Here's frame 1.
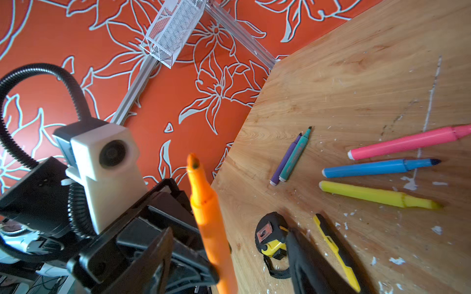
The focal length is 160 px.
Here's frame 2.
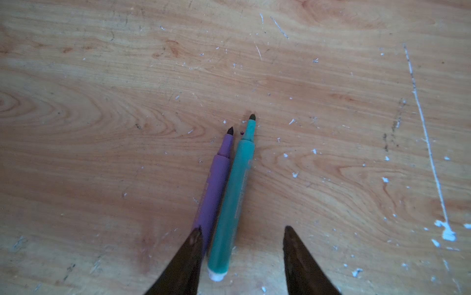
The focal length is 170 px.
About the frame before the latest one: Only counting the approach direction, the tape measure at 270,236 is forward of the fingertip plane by 11.3 centimeters.
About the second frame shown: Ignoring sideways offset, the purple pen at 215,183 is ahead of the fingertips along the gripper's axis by 4.4 centimeters.
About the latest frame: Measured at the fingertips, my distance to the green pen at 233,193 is 3.8 centimeters.
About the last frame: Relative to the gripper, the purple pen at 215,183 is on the left.
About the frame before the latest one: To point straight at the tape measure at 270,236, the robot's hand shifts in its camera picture down.
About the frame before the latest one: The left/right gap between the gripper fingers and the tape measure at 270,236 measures 6.8 centimeters right.
